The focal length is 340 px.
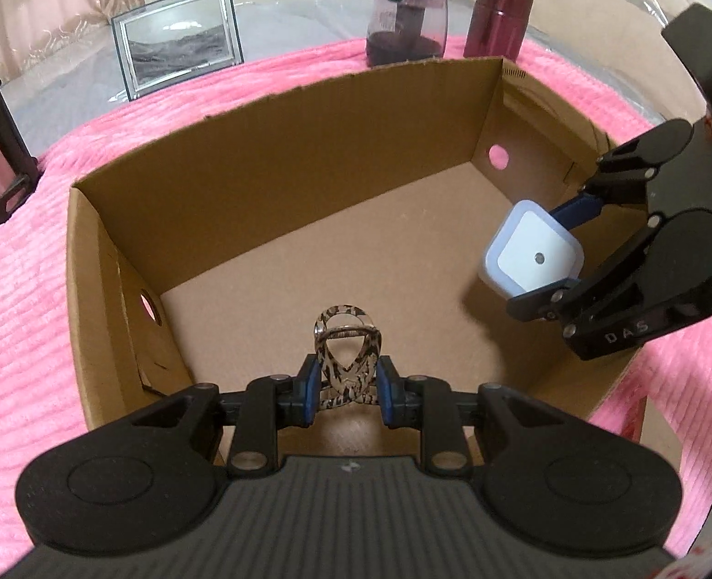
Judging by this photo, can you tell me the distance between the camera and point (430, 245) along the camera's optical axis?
0.278m

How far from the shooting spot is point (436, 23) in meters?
0.387

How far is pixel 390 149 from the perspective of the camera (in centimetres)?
25.4

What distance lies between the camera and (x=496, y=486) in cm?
5.1

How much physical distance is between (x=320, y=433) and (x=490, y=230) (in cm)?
22.2

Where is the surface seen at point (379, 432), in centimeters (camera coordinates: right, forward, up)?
(1.5, 20.3, -9.0)

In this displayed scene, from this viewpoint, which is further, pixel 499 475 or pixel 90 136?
pixel 90 136

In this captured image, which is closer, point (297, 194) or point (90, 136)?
point (297, 194)

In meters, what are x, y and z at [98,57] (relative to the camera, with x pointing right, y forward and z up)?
(-0.748, 0.601, 0.671)

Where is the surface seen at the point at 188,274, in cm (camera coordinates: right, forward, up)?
(-13.0, 24.4, 1.1)

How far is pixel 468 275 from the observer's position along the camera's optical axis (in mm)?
265

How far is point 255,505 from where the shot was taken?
49 millimetres

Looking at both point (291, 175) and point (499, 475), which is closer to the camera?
point (499, 475)

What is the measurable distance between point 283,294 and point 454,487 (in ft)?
0.690

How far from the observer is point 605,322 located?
0.110m

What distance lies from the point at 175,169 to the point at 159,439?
155 mm

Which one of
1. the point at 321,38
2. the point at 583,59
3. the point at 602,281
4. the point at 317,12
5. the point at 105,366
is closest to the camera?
the point at 105,366

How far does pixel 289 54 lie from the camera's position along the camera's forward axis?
0.467 m

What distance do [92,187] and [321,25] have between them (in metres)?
0.734

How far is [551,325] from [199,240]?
27.7 centimetres

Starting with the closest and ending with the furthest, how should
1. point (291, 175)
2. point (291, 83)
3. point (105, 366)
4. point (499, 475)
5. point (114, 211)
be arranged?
point (499, 475) < point (105, 366) < point (114, 211) < point (291, 175) < point (291, 83)

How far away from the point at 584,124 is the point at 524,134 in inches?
2.48

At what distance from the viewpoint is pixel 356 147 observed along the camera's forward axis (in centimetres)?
23.4
